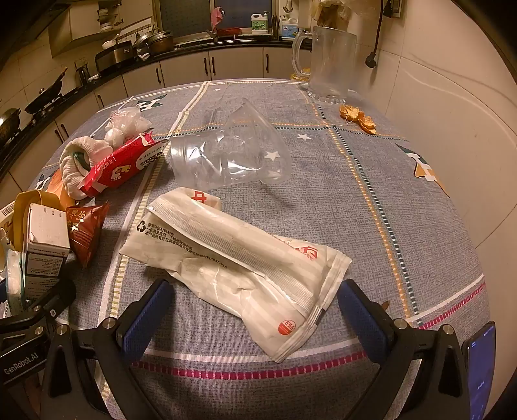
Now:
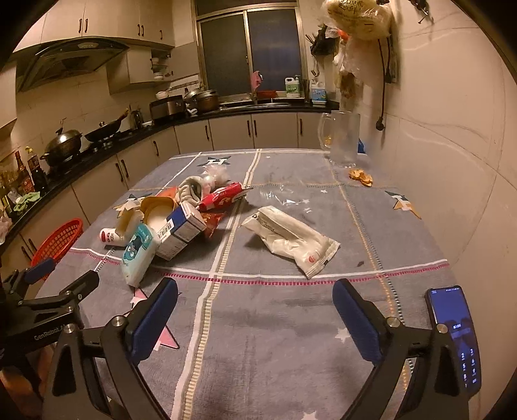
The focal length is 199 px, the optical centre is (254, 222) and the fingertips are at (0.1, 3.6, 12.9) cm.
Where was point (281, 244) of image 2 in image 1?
[214, 281]
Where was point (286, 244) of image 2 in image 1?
[225, 279]
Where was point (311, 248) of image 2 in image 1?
[285, 300]
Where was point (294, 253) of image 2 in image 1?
[242, 308]
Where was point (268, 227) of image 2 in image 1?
[179, 244]
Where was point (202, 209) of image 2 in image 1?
[91, 195]
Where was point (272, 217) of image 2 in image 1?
[179, 225]
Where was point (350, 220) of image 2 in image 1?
[357, 194]
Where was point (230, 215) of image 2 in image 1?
[133, 196]
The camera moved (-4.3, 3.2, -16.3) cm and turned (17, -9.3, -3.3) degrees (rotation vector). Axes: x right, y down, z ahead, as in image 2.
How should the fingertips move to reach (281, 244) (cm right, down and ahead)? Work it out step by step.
In image 1: (214, 281)
Lens distortion: small
Without the rotation = (214, 281) rotated by (-17, 9.3, 3.3) degrees = (238, 350)
Disparity in y = 350 - 244 = 106 px
Pixels from centre = 350 - 222 = 128 px
Depth = (focal length * move down - pixels from centre * move ahead) / disparity = (199 * 3.2 - 128 * (-16.3)) / 106 = (636.8 - (-2086.4)) / 106 = 2723.2 / 106 = 25.7 cm
Right of the camera = (x - centre x) * depth / focal length = (281 - 254) * 25.7 / 199 = 3.5 cm
Down from the camera = (y - centre y) * depth / focal length = (244 - 222) * 25.7 / 199 = 2.8 cm
Offset = (right, down, depth) - fingertips = (3.5, 2.8, 25.7) - (0.1, 3.6, 12.9) = (3.4, -0.8, 12.8) cm
Is that point where the fingertips would close? no
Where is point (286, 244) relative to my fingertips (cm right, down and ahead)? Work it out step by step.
In image 1: (225, 279)
Lens distortion: small
Without the rotation = (225, 279) rotated by (-17, 9.3, 3.3) degrees = (250, 349)
Disparity in y = 349 - 244 = 105 px
Pixels from centre = 349 - 222 = 127 px
Depth = (focal length * move down - pixels from centre * move ahead) / disparity = (199 * 3.2 - 127 * (-16.3)) / 105 = (636.8 - (-2070.1)) / 105 = 2706.9 / 105 = 25.8 cm
Right of the camera = (x - centre x) * depth / focal length = (286 - 254) * 25.8 / 199 = 4.1 cm
Down from the camera = (y - centre y) * depth / focal length = (244 - 222) * 25.8 / 199 = 2.9 cm
Offset = (right, down, depth) - fingertips = (4.1, 2.9, 25.8) - (0.1, 3.6, 12.9) = (4.0, -0.7, 12.9) cm
Is that point where the fingertips would close? no
